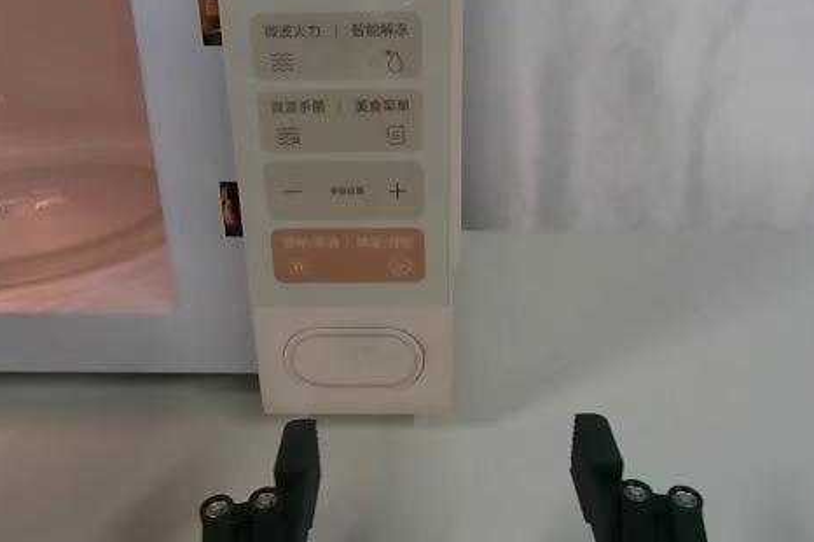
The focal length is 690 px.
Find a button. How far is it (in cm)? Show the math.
Location: (357, 361)
Endpoints: (285, 357), (423, 357)
Apparent size = 423 - 285 = 138 px
Real size ≈ 5.7 cm
Distance from the camera = focal length × real size / apparent size = 690 × 5.7 / 138 = 28.5 cm
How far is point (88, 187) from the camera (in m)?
0.455
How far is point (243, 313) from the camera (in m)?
0.293
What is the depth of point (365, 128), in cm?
24.6
